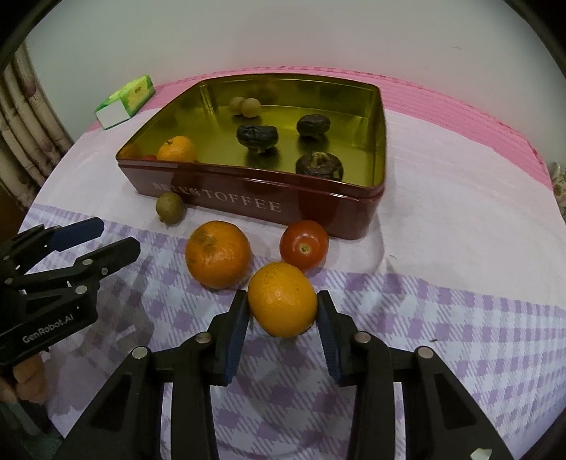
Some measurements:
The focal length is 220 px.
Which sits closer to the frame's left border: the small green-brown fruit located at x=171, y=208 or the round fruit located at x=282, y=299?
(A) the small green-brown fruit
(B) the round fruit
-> A
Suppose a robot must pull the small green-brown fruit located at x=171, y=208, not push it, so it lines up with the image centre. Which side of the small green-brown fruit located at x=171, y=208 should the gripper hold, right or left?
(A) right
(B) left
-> A
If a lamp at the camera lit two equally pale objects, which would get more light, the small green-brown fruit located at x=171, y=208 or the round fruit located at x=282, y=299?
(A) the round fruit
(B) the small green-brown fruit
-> A
